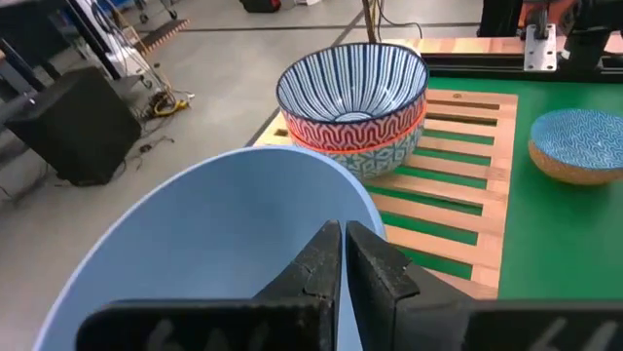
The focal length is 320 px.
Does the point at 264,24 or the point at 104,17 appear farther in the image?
the point at 264,24

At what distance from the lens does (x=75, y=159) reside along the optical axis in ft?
6.173

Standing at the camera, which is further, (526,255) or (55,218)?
(55,218)

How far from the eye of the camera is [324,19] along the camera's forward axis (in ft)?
10.262

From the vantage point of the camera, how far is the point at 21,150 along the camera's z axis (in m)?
2.190

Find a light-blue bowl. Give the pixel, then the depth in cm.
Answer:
[584,141], 41.4 cm

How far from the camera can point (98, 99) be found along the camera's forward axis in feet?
6.580

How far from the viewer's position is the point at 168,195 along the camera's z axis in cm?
15.7

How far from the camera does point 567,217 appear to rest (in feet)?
1.287

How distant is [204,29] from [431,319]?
14.055 ft

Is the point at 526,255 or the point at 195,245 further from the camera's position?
the point at 526,255

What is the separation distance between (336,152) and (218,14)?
14.765 ft

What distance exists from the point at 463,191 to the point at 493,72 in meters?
0.482

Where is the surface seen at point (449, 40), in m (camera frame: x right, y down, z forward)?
(0.316, -0.324, 0.733)

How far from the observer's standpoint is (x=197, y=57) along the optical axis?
3.191 m

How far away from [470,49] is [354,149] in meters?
0.622

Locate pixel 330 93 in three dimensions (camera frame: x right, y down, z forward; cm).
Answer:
(1.6, -8.2, 30.2)

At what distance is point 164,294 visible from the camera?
0.510ft
